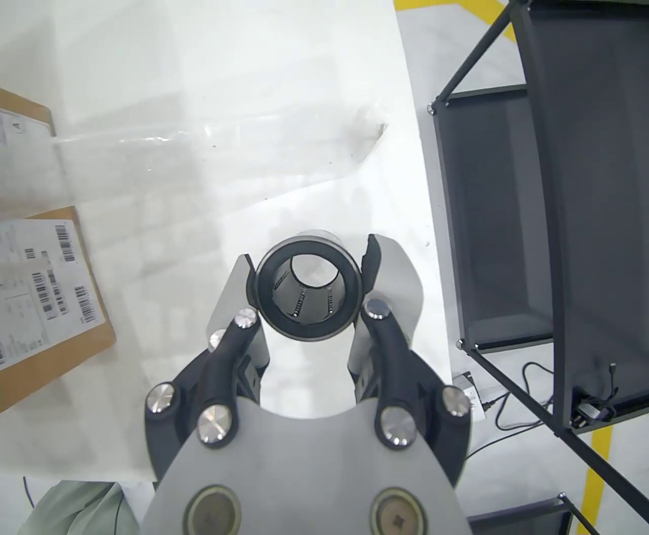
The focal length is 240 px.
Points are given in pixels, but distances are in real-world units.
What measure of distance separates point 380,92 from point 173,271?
233 mm

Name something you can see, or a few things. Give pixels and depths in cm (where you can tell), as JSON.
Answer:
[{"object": "clear plastic sheet", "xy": [213, 148]}, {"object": "hollow metal cylinder", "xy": [307, 293], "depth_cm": 13.7}]

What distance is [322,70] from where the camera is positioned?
187mm

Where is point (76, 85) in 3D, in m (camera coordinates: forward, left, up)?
(0.195, 0.215, 0.156)

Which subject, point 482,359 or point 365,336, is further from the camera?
point 482,359

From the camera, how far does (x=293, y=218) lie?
8.06 inches

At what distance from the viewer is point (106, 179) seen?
8.09 inches

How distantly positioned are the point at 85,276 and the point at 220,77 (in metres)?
0.212

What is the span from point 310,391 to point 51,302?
228mm

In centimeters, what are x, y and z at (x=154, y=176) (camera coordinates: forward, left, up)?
(20.4, 13.9, 7.1)

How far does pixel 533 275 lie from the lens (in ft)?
2.364

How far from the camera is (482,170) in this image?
702 millimetres

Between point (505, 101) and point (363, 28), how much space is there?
0.783m

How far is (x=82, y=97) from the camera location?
197 mm

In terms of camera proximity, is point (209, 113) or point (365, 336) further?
point (209, 113)

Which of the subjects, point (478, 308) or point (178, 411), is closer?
point (178, 411)

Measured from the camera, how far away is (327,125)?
193 mm

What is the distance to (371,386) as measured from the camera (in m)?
0.074
